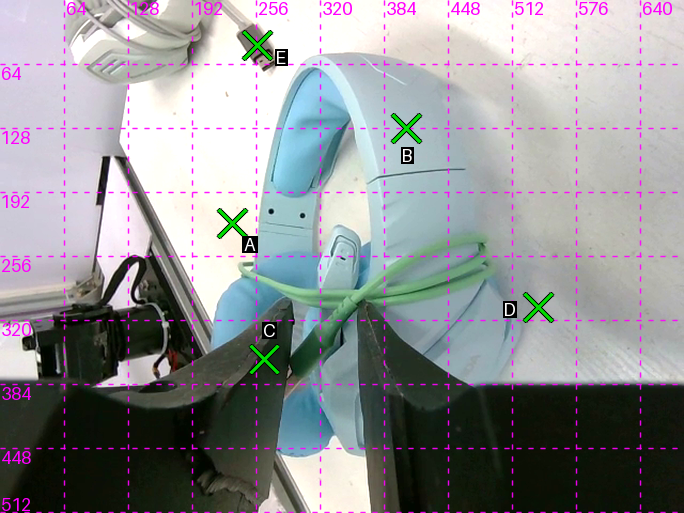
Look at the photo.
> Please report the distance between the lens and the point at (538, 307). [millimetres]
197
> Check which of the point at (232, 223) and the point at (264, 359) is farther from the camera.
point at (232, 223)
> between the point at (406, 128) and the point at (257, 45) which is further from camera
point at (257, 45)
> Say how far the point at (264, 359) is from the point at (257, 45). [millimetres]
305
